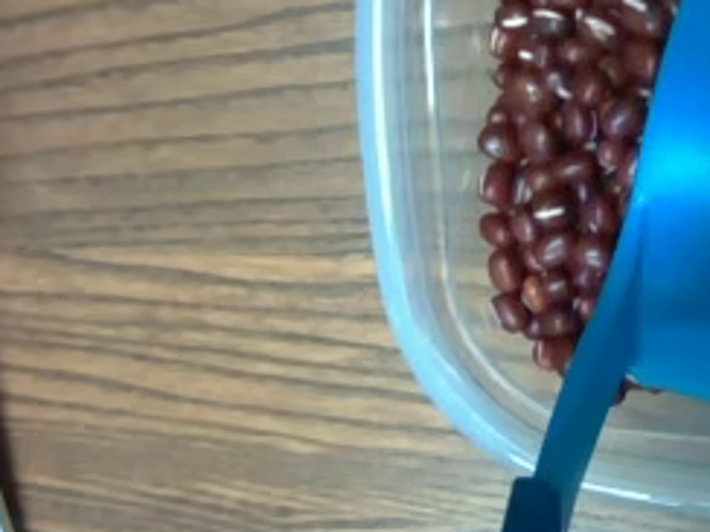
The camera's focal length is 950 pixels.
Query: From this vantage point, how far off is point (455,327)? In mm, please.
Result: 157 mm, roughly.
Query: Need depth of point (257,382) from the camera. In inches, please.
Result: 10.2 in.
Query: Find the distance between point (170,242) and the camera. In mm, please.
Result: Close to 257 mm.
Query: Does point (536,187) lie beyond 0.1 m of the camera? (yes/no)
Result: Yes.
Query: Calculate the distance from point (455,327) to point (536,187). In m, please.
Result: Looks like 0.029 m.
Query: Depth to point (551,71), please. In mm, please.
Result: It's roughly 161 mm from the lens.
